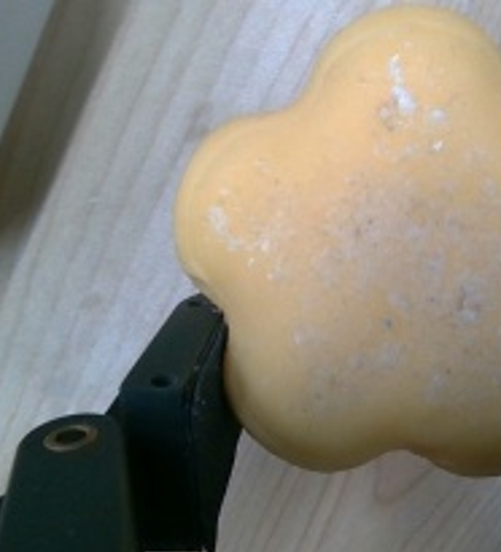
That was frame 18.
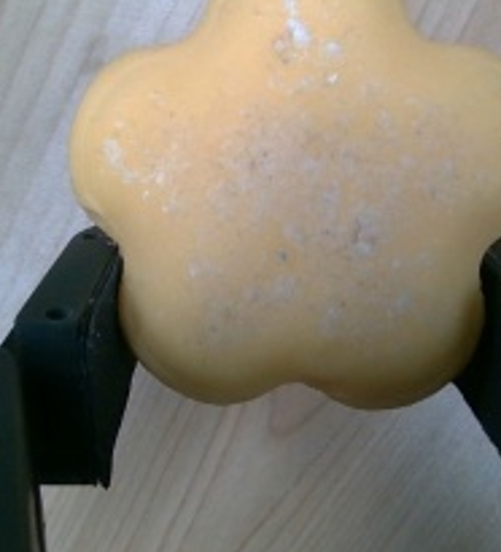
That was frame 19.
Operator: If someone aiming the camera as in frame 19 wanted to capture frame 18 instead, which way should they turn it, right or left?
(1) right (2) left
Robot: (2) left
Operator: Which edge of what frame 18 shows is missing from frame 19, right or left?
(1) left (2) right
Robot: (1) left
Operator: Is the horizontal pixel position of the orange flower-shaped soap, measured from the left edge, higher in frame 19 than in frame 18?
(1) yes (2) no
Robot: (2) no
